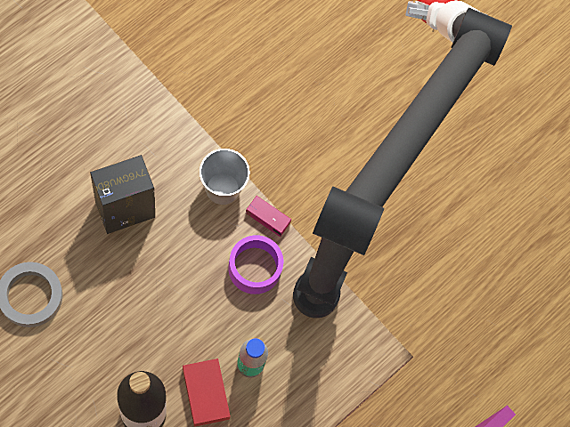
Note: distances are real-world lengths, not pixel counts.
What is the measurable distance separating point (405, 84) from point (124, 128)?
1.186 metres

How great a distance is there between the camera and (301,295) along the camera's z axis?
2.254m

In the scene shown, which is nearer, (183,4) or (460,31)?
(460,31)

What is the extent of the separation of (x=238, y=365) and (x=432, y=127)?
0.710 m

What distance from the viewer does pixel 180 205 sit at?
2322 millimetres

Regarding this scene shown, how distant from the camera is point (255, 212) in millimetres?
2303

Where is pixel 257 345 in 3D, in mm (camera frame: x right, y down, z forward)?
(-44, 215, 2114)

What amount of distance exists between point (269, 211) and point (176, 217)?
0.543ft

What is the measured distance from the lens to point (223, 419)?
7.205ft

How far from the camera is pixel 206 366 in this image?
7.236 feet

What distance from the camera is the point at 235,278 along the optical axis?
7.375 feet

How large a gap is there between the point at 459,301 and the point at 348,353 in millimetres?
985

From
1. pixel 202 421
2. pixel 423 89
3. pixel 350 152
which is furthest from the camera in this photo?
pixel 350 152

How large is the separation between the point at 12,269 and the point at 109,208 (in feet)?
0.712

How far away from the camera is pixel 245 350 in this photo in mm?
2131

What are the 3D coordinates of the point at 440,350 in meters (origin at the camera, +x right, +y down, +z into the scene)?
(0.377, 0.334, 3.156)

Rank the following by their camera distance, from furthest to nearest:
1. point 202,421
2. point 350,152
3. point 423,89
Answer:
point 350,152 > point 202,421 > point 423,89

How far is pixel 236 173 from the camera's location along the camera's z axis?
2323mm

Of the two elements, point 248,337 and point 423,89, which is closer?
point 423,89

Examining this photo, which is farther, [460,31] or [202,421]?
[202,421]

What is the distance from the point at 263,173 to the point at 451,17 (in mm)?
1395

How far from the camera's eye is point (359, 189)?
1554 mm

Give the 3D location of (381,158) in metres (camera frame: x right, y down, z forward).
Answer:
(0.119, -0.067, 1.599)
